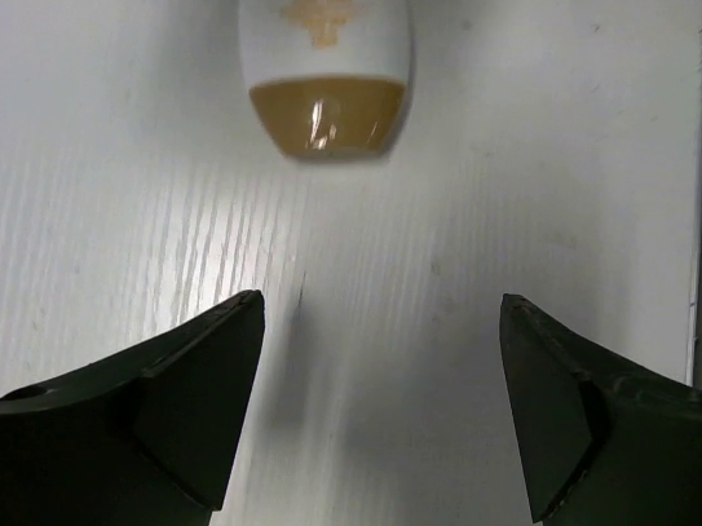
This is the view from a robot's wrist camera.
With respect to the gripper, is the egg at (x=325, y=43) located on the left or on the right? Answer in JSON.
=> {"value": "left"}
How far is the egg at (x=325, y=43) beyond where the jaws currently end, along the gripper axis, in cm? Answer in JSON.
=> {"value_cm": 8.2}
